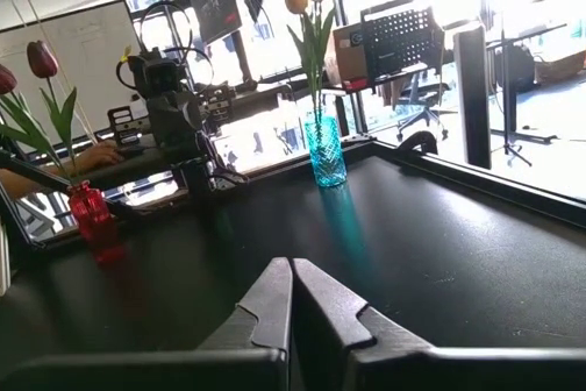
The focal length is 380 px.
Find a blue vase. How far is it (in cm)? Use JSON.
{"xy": [324, 148], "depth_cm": 64.9}
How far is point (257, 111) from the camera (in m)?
1.14
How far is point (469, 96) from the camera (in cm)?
224.7
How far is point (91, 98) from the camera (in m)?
2.93
